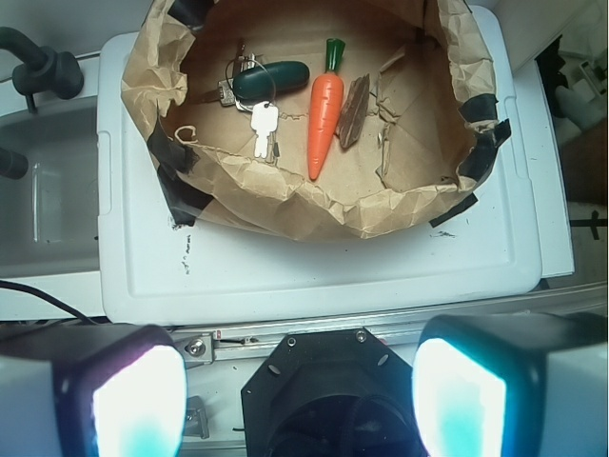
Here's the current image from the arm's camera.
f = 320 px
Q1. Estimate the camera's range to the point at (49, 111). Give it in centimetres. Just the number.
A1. 33

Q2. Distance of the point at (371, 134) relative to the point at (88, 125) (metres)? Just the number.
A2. 0.30

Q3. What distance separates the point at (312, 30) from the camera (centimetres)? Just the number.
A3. 30

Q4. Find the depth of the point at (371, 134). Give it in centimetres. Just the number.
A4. 30

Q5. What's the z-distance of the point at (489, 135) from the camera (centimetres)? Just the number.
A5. 19

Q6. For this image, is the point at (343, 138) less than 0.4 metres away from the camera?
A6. yes

